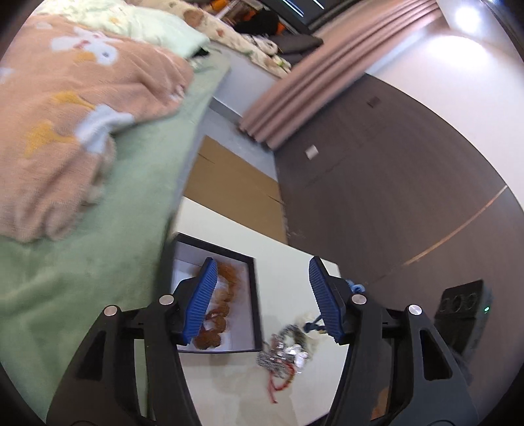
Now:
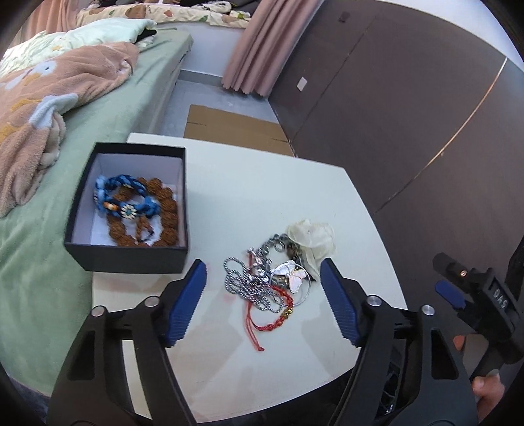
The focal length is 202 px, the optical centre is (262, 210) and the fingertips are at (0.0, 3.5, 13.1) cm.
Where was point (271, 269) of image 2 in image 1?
[284, 349]
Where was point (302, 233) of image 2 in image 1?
[306, 324]
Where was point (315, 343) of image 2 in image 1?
[306, 397]
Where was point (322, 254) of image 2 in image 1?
[317, 341]
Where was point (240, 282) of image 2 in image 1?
[266, 358]
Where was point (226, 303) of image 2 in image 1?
[256, 373]
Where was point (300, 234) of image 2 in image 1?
[305, 325]
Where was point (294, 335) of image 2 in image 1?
[295, 393]
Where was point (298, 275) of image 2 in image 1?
[301, 355]
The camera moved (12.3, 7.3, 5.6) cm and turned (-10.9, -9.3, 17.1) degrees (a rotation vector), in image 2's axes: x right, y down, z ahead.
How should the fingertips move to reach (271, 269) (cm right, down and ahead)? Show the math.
In image 1: (284, 349)
Lens distortion: too large to triangulate
Estimated depth ≈ 22.3 cm
Right of the camera ≈ 1.0 cm
Down from the camera ≈ 6.7 cm
From the fingertips = (right, down, depth) - fingertips = (1.0, 6.7, 22.3) - (0.0, 3.5, 13.1) = (1.0, 3.2, 9.2) cm
Between the fingers? no
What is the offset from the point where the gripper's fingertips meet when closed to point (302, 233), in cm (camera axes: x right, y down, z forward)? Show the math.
In image 1: (306, 324)
Lens distortion: too large to triangulate
Estimated depth ≈ 24.9 cm
Right of the camera ≈ 5.1 cm
Down from the camera ≈ 2.8 cm
From the fingertips = (right, down, depth) - fingertips = (5.1, 2.8, 24.9) - (0.0, 3.5, 13.1) = (5.1, -0.7, 11.8) cm
Between the fingers? no
